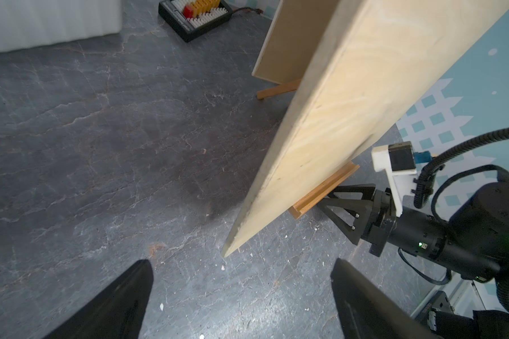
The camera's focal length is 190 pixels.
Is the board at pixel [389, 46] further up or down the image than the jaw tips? In the image, the board at pixel [389, 46] appears further up.
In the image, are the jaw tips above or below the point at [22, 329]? In the image, the jaw tips are above the point at [22, 329].
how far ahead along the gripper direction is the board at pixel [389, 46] About 1.7 in, forward only.
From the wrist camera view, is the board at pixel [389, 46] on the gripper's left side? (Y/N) N
